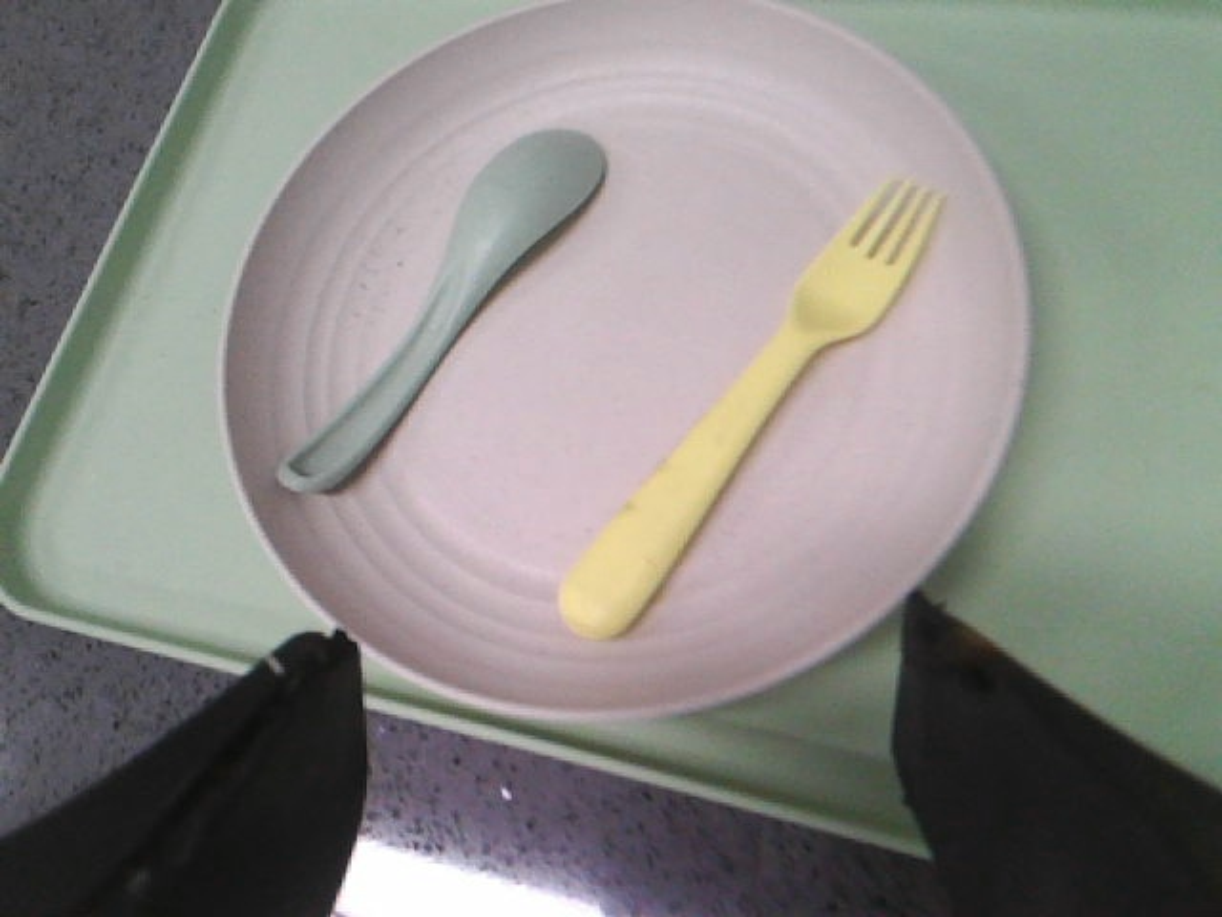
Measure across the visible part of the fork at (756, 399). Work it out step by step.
True size: about 16.1 cm
Opposite edges: (571, 629), (927, 190)
Apparent size = sqrt((927 - 571)^2 + (629 - 190)^2) = 565 px
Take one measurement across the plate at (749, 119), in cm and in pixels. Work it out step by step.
True size: about 22.0 cm
Opposite edges: (224, 360), (1026, 360)
Apparent size = 1026 - 224 = 802 px
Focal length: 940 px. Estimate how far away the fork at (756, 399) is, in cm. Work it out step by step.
Depth = focal length * true size / apparent size = 940 * 16.1 / 565 = 26.8 cm
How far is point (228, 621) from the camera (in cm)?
27.9
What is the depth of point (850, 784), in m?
0.23
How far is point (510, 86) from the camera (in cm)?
31.3
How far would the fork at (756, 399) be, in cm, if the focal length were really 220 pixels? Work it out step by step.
Depth = focal length * true size / apparent size = 220 * 16.1 / 565 = 6.3 cm
